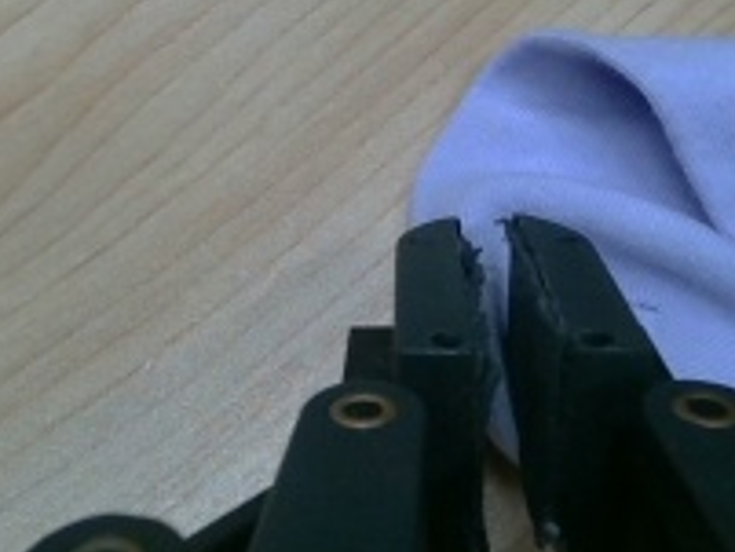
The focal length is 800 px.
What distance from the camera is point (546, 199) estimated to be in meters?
0.099

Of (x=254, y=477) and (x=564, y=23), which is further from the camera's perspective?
(x=564, y=23)

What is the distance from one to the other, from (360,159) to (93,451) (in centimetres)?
5.8

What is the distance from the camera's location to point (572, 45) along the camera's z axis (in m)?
0.103

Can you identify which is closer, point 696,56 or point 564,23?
point 696,56

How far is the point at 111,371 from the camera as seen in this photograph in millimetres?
111

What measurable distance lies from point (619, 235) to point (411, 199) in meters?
0.035

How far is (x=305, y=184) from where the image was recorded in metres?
0.124

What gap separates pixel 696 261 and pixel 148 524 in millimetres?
68

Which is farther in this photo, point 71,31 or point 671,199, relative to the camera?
point 71,31

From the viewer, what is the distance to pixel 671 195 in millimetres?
103

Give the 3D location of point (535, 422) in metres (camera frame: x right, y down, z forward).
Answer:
(0.017, 0.015, 0.079)

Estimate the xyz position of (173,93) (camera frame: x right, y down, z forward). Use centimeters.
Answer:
(-3.2, -3.0, 13.1)

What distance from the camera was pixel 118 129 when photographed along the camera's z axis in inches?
5.03

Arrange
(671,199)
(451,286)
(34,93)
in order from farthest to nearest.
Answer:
(34,93) > (671,199) > (451,286)

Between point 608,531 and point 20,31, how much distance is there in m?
0.122

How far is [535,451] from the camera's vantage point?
7.9 centimetres

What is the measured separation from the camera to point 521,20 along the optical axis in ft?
0.458

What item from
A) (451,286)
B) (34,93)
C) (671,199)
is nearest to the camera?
(451,286)

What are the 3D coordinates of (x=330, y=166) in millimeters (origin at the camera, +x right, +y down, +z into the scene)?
(-6, -17, 126)

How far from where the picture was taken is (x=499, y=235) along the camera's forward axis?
9.8 cm

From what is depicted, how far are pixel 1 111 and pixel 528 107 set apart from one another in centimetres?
8.4

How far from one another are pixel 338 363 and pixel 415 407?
0.140 feet
